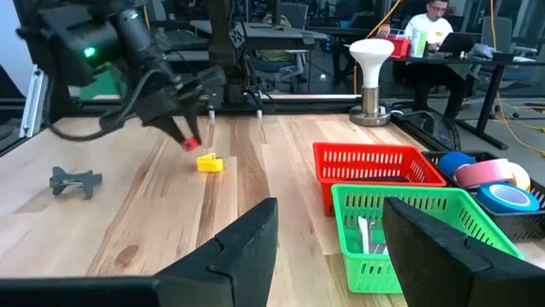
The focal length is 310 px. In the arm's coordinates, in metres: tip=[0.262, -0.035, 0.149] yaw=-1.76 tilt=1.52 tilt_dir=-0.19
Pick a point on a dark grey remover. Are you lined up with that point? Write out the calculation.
Dark grey remover: pixel (76, 179)
Going straight down, the gripper lands: below the image
Offset right in the image ≈ -0.303 m
Offset up in the image ≈ 0.254 m
Image right, in the arm's axes = (cos(yaw), sin(yaw)) = (cos(-1.76), sin(-1.76)) = (-0.188, -0.982)
Image up, in the arm's axes = (-sin(yaw), cos(yaw)) = (0.982, -0.188)
Move = offset right × image right + offset up × image up = -0.303 × (-0.188, -0.982) + 0.254 × (0.982, -0.188) = (0.306, 0.250) m
New position = tip + move = (0.262, -0.035) + (0.306, 0.250) = (0.568, 0.215) m
Length of the move = √(0.306² + 0.250²) = 0.395 m
Lined up (within 0.02 m)? 0.395 ≥ 0.02, so no
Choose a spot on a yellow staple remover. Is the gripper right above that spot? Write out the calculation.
Yellow staple remover: pixel (208, 163)
Going straight down, the gripper lands: below the image
Offset right in the image ≈ -0.153 m
Offset up in the image ≈ 0.331 m
Image right, in the arm's axes = (cos(yaw), sin(yaw)) = (cos(-1.76), sin(-1.76)) = (-0.188, -0.982)
Image up, in the arm's axes = (-sin(yaw), cos(yaw)) = (0.982, -0.188)
Move = offset right × image right + offset up × image up = -0.153 × (-0.188, -0.982) + 0.331 × (0.982, -0.188) = (0.354, 0.088) m
New position = tip + move = (0.262, -0.035) + (0.354, 0.088) = (0.616, 0.053) m
Length of the move = √(0.354² + 0.088²) = 0.365 m
Lined up (within 0.02 m)? 0.365 ≥ 0.02, so no
